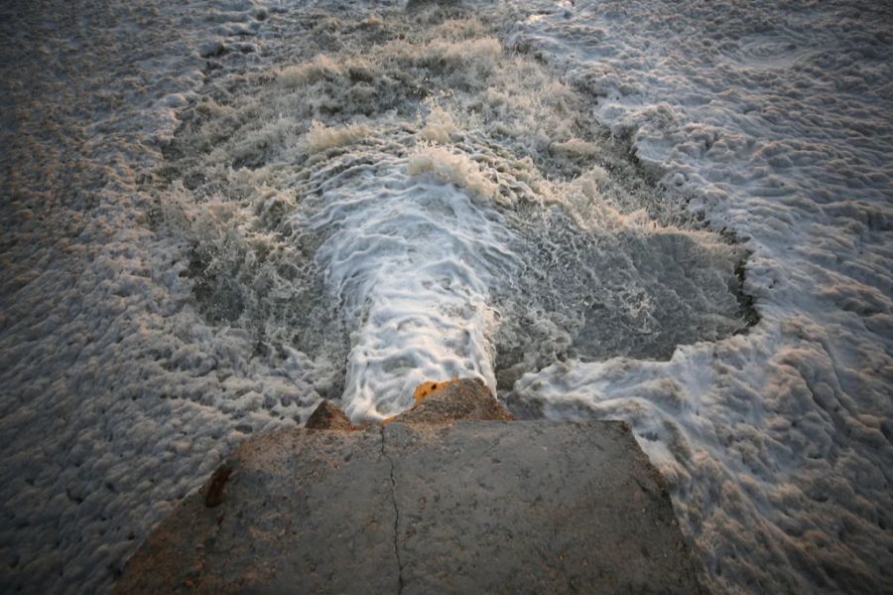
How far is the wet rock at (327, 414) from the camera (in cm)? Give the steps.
Edge pixels: (304, 426), (355, 426)
Physical size ≈ 26.2 cm
Apparent size = 355 - 304 = 51 px
Focal length ≈ 470 px
Distance = focal length × physical size / apparent size = 470 × 26.2 / 51 = 241.5 cm
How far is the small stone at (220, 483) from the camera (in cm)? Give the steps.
Edge pixels: (224, 464), (209, 507)
Physical size ≈ 18.5 cm
Apparent size = √((224 - 209)² + (507 - 464)²) = 46 px
Distance = focal length × physical size / apparent size = 470 × 18.5 / 46 = 189.0 cm
